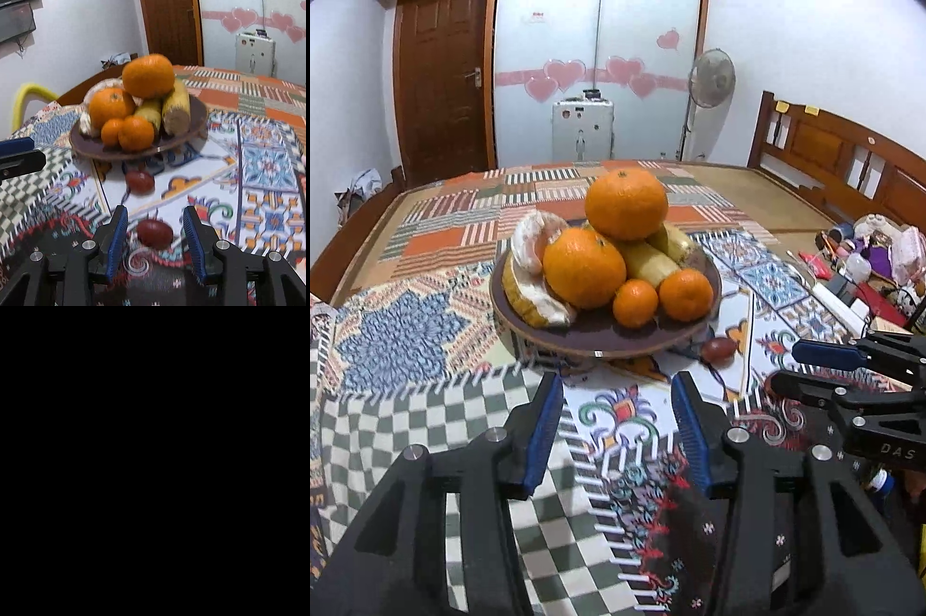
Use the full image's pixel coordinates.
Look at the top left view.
**Please check if the dark red fruit at <140, 180>'s width goes beyond 2 in. Answer yes or no.**
No

